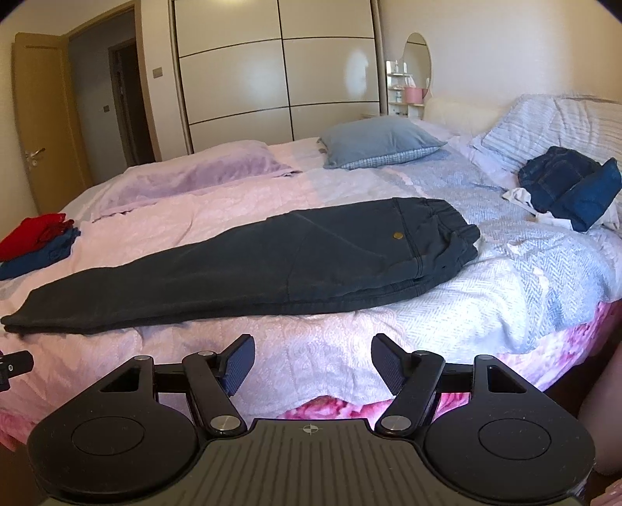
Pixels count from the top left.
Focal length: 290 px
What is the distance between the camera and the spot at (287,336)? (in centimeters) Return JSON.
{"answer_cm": 33.3}
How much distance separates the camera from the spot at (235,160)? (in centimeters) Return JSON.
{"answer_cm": 96.7}
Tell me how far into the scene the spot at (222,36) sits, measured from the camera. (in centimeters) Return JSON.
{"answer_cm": 173.4}
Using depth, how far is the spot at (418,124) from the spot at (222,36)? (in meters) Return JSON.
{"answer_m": 1.800}
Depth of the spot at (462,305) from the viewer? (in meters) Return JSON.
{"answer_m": 0.354}
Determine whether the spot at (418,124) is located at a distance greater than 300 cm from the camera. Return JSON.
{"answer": false}
